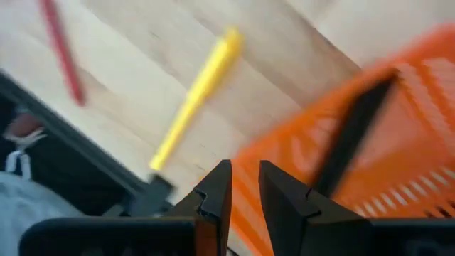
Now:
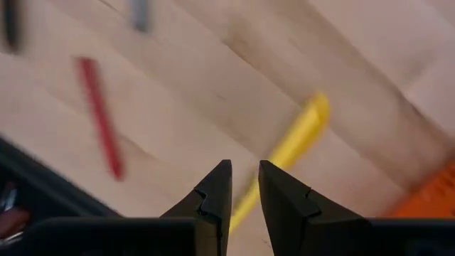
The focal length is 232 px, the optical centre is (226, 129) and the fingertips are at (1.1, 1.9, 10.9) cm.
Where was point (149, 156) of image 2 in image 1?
[104, 87]
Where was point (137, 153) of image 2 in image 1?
[97, 85]
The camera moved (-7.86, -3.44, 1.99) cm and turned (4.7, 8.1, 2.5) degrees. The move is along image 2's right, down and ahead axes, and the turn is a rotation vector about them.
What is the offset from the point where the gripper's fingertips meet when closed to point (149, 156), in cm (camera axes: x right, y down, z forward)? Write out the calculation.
Same point in image 1: (104, 87)
Lens distortion: small
Without the rotation = (104, 87) rotated by (-4.7, -8.1, -2.5) degrees = (59, 110)
Disparity in x = 59 - 149 = -90 px
Pixels from centre = 59 - 226 = -167 px
Depth = (focal length · move right - pixels from centre · move ahead) / disparity = (232 · (-7.86) - (-167) · 1.99) / (-90) = (-1823.52 - (-332.33)) / (-90) = -1491.19 / (-90) = 16.6 cm
Right of the camera = (x - centre x) · depth / focal length = (149 - 226) · 16.6 / 232 = -5.5 cm
Down from the camera = (y - centre y) · depth / focal length = (156 - 129) · 16.6 / 232 = 1.9 cm
From the fingertips = (right, down, depth) - fingertips = (-5.5, 1.9, 16.6) - (1.1, 1.9, 10.9) = (-6.6, 0.0, 5.7) cm
If I closed now, would that point be between the fingertips? no
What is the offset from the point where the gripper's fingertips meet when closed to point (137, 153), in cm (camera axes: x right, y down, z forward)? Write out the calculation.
Same point in image 1: (97, 85)
Lens distortion: small
Without the rotation = (97, 85) rotated by (-4.7, -8.1, -2.5) degrees = (50, 108)
Disparity in x = 50 - 137 = -87 px
Pixels from centre = 50 - 226 = -176 px
Depth = (focal length · move right - pixels from centre · move ahead) / disparity = (232 · (-7.86) - (-176) · 1.99) / (-87) = (-1823.52 - (-350.24)) / (-87) = -1473.28 / (-87) = 16.9 cm
Right of the camera = (x - centre x) · depth / focal length = (137 - 226) · 16.9 / 232 = -6.5 cm
Down from the camera = (y - centre y) · depth / focal length = (153 - 129) · 16.9 / 232 = 1.7 cm
From the fingertips = (right, down, depth) - fingertips = (-6.5, 1.7, 16.9) - (1.1, 1.9, 10.9) = (-7.6, -0.2, 6.0) cm
If I closed now, would that point be between the fingertips? no
